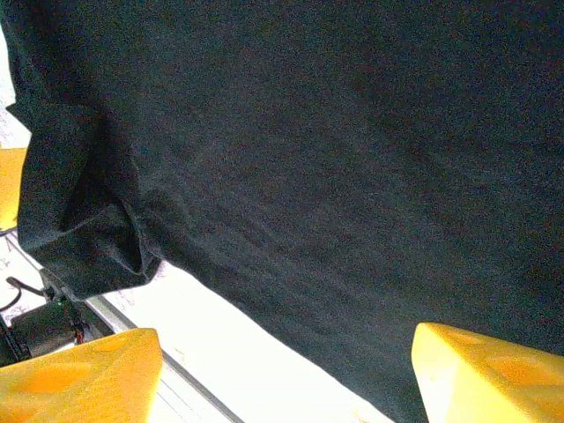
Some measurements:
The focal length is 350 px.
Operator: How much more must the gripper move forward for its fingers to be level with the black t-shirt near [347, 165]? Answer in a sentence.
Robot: To be level with the black t-shirt near [347, 165], the gripper must still advance 55 millimeters.
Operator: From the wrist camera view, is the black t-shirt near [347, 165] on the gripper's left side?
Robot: no
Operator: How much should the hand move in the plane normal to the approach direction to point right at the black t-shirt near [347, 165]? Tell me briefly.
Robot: Go 23 millimeters right and 32 millimeters up.
